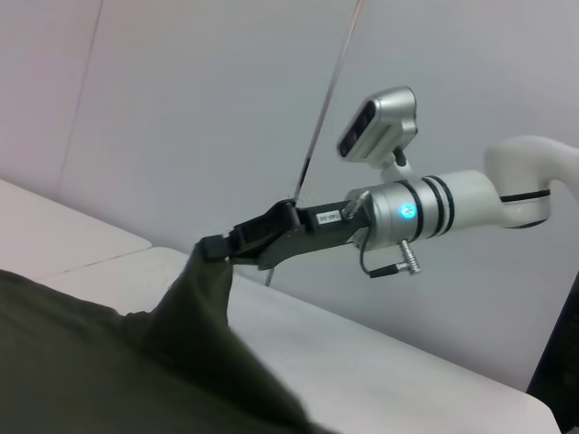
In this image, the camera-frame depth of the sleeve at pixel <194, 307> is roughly 0.486 meters.
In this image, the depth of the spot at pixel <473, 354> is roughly 0.798 meters.
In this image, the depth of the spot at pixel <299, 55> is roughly 0.811 meters.
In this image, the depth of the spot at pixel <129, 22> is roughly 0.877 meters.
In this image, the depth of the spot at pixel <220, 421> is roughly 0.437 meters.
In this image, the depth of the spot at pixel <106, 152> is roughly 0.907 meters.
